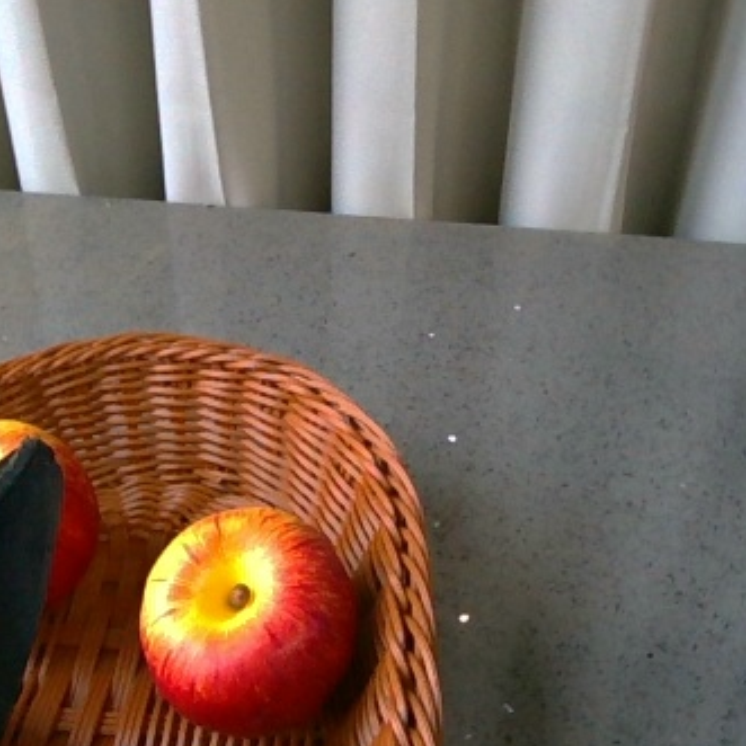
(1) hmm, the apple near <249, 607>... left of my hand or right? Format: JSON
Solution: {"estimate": "left"}
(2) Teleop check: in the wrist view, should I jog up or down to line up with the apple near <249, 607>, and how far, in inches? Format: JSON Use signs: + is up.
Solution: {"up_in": -6.2}
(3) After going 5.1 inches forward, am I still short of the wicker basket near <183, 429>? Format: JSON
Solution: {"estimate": true}
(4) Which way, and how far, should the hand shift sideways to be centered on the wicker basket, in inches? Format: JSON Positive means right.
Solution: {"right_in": -3.1}
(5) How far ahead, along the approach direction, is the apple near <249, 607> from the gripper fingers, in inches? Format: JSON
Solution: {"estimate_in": 4.5}
